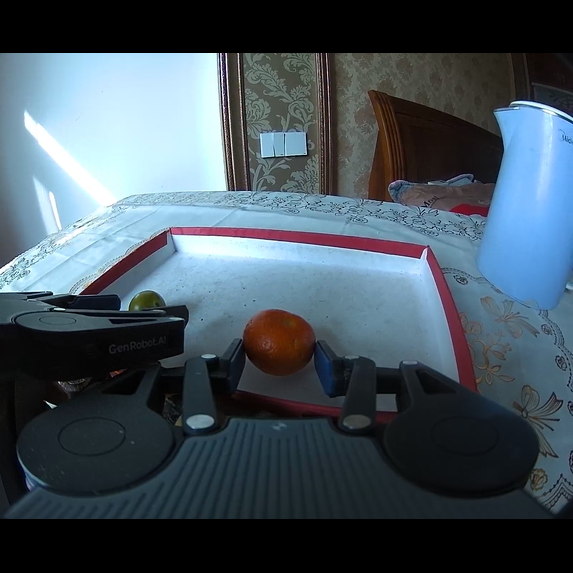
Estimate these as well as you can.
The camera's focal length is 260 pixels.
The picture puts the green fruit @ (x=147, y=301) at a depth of 20.5cm.
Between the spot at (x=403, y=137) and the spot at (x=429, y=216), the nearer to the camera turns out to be the spot at (x=429, y=216).
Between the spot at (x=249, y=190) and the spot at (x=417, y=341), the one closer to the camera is the spot at (x=417, y=341).
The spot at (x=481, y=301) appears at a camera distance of 22.2cm.
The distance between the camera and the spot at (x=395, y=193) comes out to 98.2cm.
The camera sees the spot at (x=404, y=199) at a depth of 90.9cm.
